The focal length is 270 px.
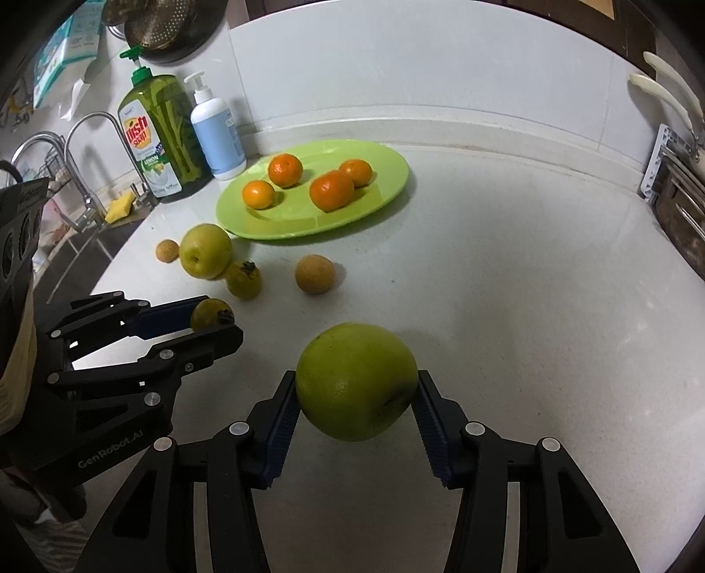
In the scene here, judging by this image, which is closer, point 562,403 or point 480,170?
point 562,403

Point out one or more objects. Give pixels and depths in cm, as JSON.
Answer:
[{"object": "big green apple", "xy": [356, 381], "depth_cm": 8.6}]

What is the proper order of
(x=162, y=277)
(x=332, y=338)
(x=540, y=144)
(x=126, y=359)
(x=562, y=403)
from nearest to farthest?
(x=332, y=338) < (x=562, y=403) < (x=126, y=359) < (x=162, y=277) < (x=540, y=144)

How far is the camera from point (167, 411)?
8.0 cm

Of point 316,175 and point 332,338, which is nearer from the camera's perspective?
point 332,338

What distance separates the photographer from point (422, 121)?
32.0 centimetres

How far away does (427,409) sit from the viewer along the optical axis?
0.089 meters

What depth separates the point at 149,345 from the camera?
0.188 meters

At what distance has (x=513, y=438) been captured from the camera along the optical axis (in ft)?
0.397

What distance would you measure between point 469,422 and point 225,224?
261 mm

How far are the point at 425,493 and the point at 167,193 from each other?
0.500m

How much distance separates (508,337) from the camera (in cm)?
15.9

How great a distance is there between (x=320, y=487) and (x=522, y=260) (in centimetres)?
22.2

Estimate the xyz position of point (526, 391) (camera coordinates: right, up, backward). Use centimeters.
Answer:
(10.4, -5.4, -13.6)

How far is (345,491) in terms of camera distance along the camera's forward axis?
0.118 metres

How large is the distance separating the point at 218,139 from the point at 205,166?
0.231ft

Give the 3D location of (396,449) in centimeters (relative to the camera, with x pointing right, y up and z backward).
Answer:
(2.2, -7.8, -13.0)

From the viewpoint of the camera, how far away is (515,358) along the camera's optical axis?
5.92 inches
